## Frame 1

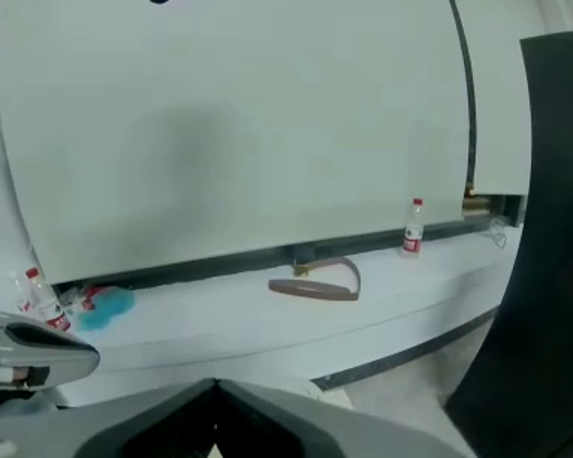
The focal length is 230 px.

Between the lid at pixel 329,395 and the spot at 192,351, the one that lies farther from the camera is the spot at 192,351.
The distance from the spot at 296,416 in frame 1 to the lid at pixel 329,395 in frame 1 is 0.35m.
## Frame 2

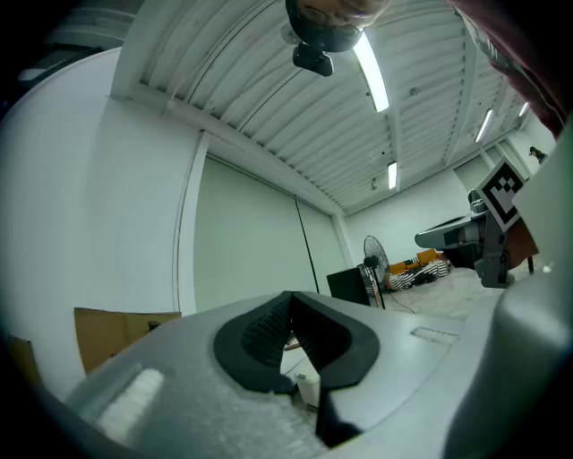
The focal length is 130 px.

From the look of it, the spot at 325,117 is 1.48m from the camera.
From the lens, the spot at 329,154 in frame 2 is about 2.14m away.
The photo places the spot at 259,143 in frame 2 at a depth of 1.76m.
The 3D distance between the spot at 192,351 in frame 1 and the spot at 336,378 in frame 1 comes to 0.52m.
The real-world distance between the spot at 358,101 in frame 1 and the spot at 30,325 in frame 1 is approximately 0.88m.
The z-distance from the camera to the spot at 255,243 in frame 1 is 0.68m.
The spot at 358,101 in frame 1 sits 0.69m from the camera.
